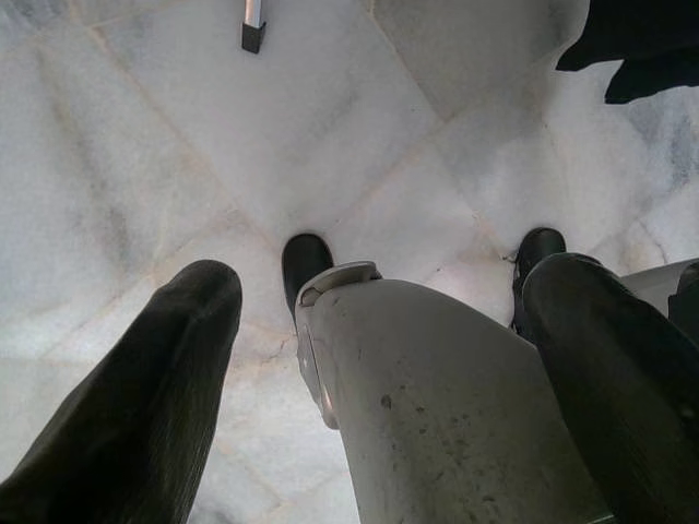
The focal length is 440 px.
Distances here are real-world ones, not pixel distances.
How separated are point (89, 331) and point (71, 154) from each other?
23.0 centimetres

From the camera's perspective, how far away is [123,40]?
0.526 m

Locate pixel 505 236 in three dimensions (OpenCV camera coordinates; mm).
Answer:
(219, -35, 617)

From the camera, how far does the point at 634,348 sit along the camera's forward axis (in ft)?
0.223

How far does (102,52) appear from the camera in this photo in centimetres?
52.6

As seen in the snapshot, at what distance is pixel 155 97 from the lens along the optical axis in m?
0.540

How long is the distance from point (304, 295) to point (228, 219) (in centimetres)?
32.0

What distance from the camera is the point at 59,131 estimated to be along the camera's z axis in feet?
1.764

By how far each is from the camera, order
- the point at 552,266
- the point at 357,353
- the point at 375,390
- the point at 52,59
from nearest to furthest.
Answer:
the point at 552,266 → the point at 375,390 → the point at 357,353 → the point at 52,59

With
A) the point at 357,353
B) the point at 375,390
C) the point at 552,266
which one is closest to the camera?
the point at 552,266

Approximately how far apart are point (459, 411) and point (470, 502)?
0.070ft

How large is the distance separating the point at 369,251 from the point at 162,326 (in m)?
0.534

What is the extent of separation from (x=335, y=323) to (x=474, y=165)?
18.48 inches

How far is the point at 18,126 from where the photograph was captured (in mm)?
532

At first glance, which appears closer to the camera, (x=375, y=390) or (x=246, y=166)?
(x=375, y=390)

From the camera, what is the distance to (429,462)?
0.307 feet

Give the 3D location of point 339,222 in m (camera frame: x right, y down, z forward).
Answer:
(-0.014, -0.053, 0.590)

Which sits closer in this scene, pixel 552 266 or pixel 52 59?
pixel 552 266

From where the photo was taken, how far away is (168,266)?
22.72 inches

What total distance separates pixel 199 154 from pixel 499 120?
39.8 centimetres

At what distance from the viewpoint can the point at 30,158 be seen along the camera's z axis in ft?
1.771

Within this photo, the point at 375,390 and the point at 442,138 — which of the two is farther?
the point at 442,138

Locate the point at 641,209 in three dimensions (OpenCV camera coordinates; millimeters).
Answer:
(424, -76, 633)
